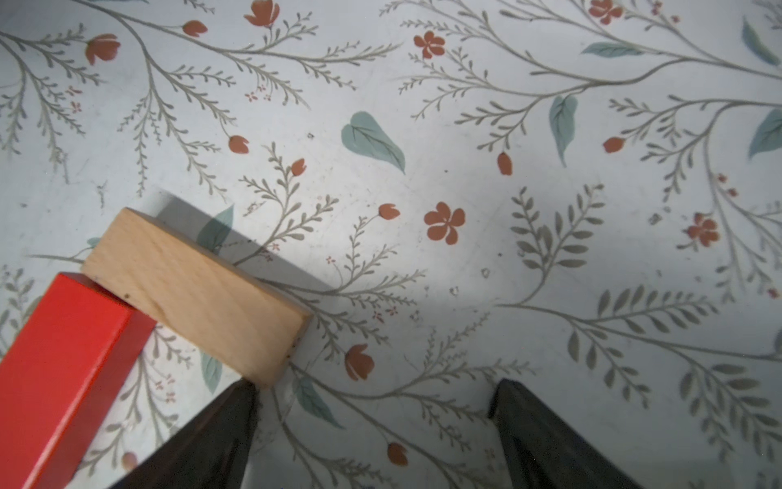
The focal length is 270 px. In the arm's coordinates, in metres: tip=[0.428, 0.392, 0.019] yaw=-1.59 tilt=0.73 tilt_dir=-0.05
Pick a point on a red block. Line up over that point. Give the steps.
Red block: pixel (66, 364)
Where the gripper would land: (380, 393)
Gap right in the image ~ -0.098 m
Gap up in the image ~ 0.011 m
Image right, in the arm's axes = (cos(yaw), sin(yaw)) = (cos(-1.59), sin(-1.59)) = (-0.019, -1.000)
Image up, in the arm's axes = (-sin(yaw), cos(yaw)) = (1.000, -0.019)
Move = gap right * image right + gap up * image up = -0.098 * (-0.019, -1.000) + 0.011 * (1.000, -0.019) = (0.013, 0.098) m
New position = tip + move = (0.428, 0.392) + (0.013, 0.098) = (0.441, 0.490) m
Length of the move = sqrt(0.013**2 + 0.098**2) = 0.099 m
Already lined up (within 0.02 m)? 0.099 >= 0.02, so no
